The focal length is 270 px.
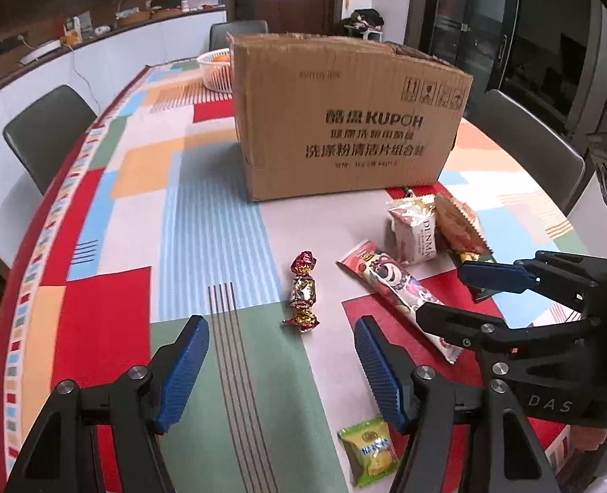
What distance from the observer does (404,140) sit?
24.1 cm

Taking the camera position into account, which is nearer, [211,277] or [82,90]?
[211,277]

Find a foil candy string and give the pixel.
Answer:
(303, 292)

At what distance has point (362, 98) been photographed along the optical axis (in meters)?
0.197

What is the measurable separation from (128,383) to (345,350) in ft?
0.473

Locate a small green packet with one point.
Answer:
(369, 450)

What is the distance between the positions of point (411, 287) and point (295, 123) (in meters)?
0.160

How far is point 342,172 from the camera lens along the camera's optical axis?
0.838 feet

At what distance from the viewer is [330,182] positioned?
0.262m

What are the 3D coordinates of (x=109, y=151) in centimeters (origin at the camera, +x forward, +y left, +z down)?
(32.8, 30.3, -15.4)

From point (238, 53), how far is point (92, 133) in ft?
1.332

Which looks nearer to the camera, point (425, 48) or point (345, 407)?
point (345, 407)

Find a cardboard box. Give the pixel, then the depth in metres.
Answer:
(351, 123), 0.215 metres

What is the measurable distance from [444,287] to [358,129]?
15.9 centimetres

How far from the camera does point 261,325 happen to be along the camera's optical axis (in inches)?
7.24

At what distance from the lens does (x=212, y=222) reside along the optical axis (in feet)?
0.800

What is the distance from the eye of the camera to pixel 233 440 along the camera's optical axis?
0.130 metres

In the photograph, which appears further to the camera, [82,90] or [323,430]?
[82,90]

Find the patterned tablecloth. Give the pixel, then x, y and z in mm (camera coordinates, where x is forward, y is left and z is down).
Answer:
(214,233), at (235, 80, -12)

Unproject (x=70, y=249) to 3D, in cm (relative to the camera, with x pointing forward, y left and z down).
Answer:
(20.5, 24.3, 0.2)

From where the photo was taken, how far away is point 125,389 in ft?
0.197
